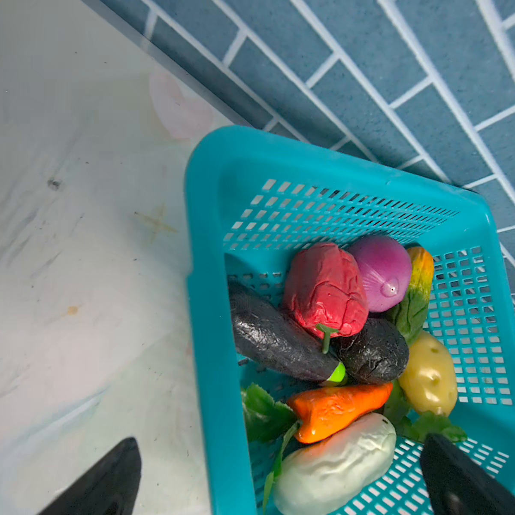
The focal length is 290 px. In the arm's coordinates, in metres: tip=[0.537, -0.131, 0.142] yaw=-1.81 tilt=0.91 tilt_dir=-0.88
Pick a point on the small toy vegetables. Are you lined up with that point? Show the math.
Small toy vegetables: at (325, 290)
Going straight down, the gripper lands at: (226, 427)
Offset right in the image ≈ 0.092 m
Offset up in the image ≈ 0.069 m
Image right, in the arm's axes = (cos(yaw), sin(yaw)) = (cos(-1.81), sin(-1.81)) = (-0.237, -0.972)
Image up, in the arm's axes = (-sin(yaw), cos(yaw)) = (0.972, -0.237)
Move = offset right · image right + offset up · image up = 0.092 · (-0.237, -0.972) + 0.069 · (0.972, -0.237) = (0.045, -0.106) m
New position = tip + move = (0.537, -0.131) + (0.045, -0.106) = (0.582, -0.237) m
Length of the move = √(0.045² + (-0.106)²) = 0.115 m
Lined up (within 0.02 m)? 0.115 ≥ 0.02, so no
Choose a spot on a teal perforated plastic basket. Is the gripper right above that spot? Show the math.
Teal perforated plastic basket: at (209, 267)
Going straight down, the gripper lands at: (226, 427)
Offset right in the image ≈ -0.012 m
Offset up in the image ≈ 0.062 m
Image right, in the arm's axes = (cos(yaw), sin(yaw)) = (cos(-1.81), sin(-1.81)) = (-0.237, -0.972)
Image up, in the arm's axes = (-sin(yaw), cos(yaw)) = (0.972, -0.237)
Move = offset right · image right + offset up · image up = -0.012 · (-0.237, -0.972) + 0.062 · (0.972, -0.237) = (0.063, -0.003) m
New position = tip + move = (0.537, -0.131) + (0.063, -0.003) = (0.600, -0.134) m
Length of the move = √(0.063² + (-0.003)²) = 0.063 m
Lined up (within 0.02 m)? 0.063 ≥ 0.02, so no
